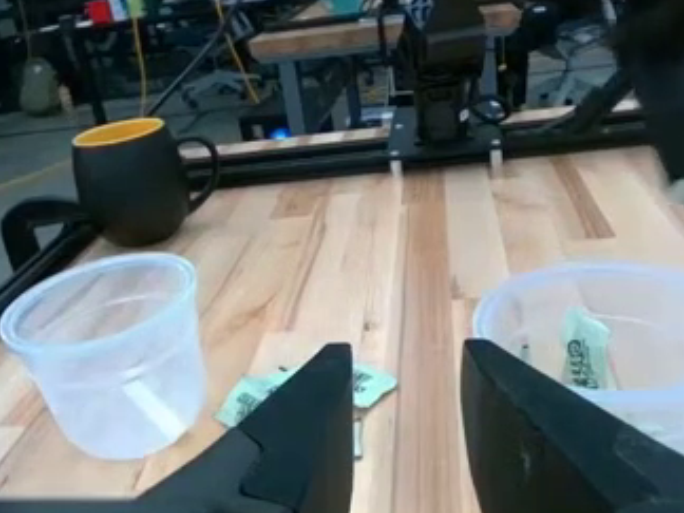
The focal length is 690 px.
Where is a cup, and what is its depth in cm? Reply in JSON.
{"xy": [138, 292], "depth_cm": 41.4}
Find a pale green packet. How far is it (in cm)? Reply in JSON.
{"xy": [583, 330], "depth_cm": 28.5}
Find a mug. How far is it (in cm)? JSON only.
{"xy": [138, 201], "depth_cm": 62.6}
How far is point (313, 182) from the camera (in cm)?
76.5
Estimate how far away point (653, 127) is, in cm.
27.9
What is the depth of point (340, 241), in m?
0.608
